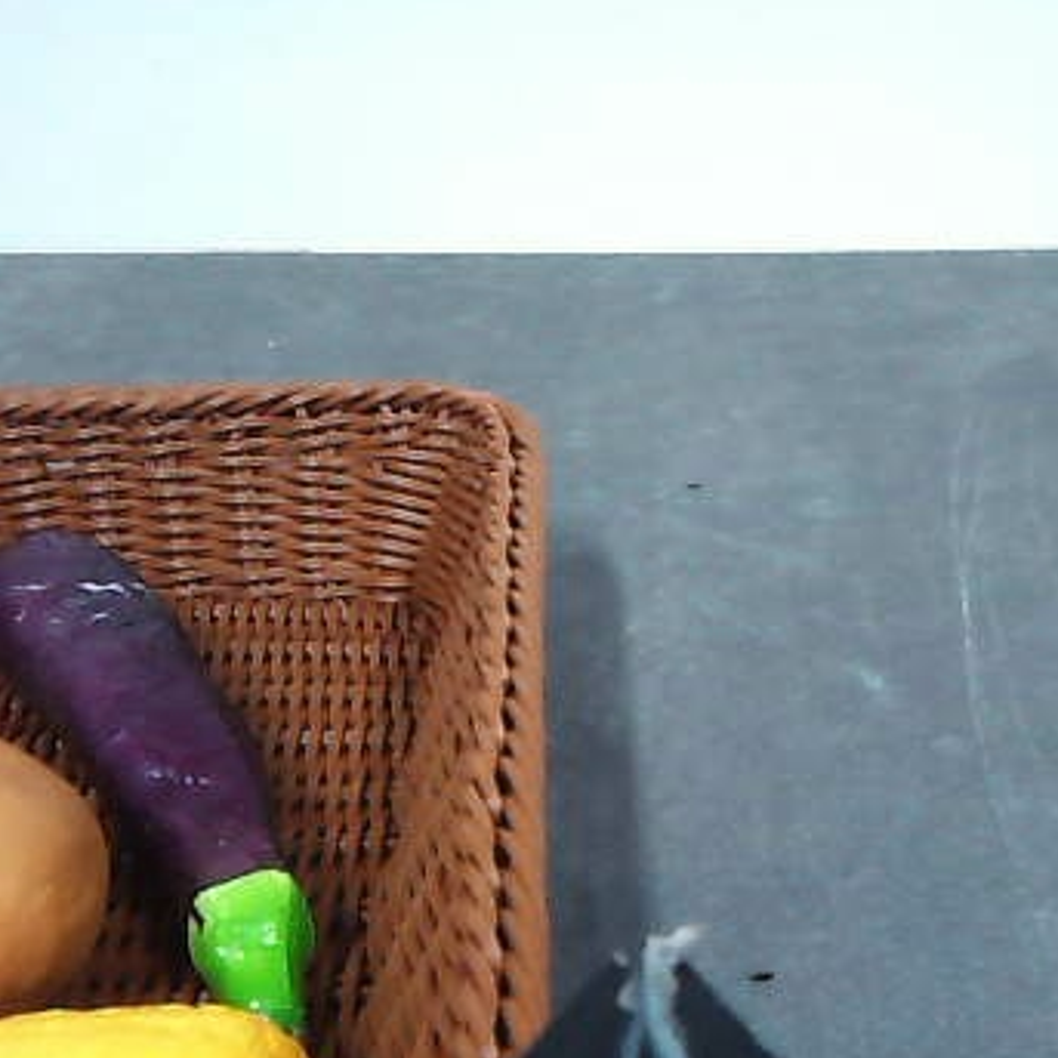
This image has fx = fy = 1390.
Q: Depth estimate for the basket, please. A rough figure will do. Tell me briefly.
A: About 39 cm.
Q: depth from camera for the eggplant
A rough figure will do. Answer in a sentence.
A: I'd estimate 30 cm.
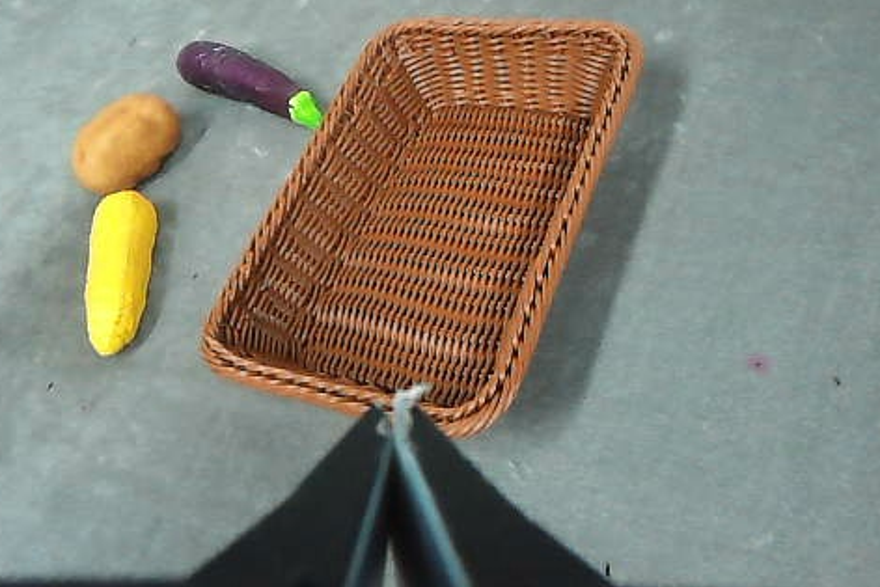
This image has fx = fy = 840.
Q: Depth estimate for the tan potato, please. A rough figure will do. Tell me briefly.
A: About 64 cm.
Q: depth from camera for the yellow vegetable
A rough figure will do. Answer in a sentence.
A: I'd estimate 60 cm.
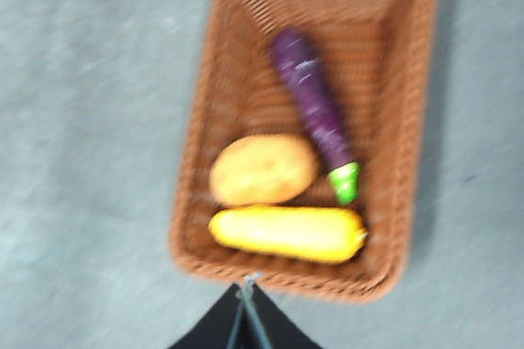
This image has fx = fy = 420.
Q: Depth estimate for the basket, please. A rough figure will do. Tell me briefly.
A: About 40 cm.
Q: depth from camera for the eggplant
A rough figure will do. Answer in a sentence.
A: I'd estimate 37 cm.
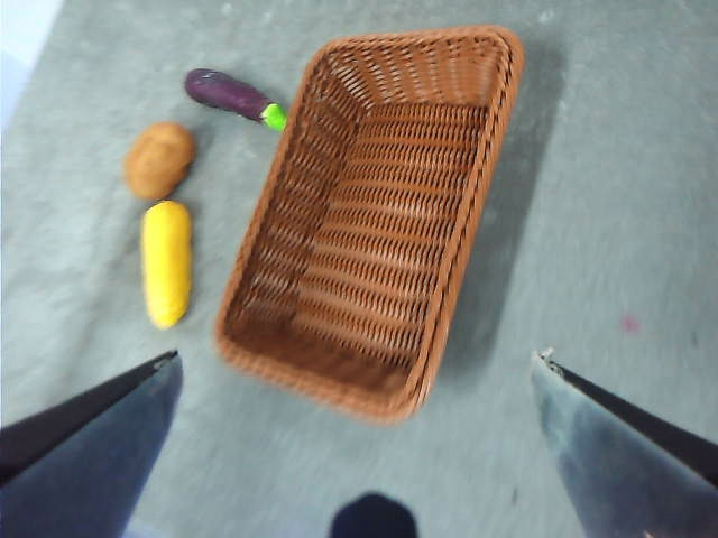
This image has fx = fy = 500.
Q: Depth estimate for the tan potato, please. A rough figure will do. Tell me briefly.
A: About 53 cm.
Q: depth from camera for the eggplant
A rough figure will do. Answer in a sentence.
A: I'd estimate 53 cm.
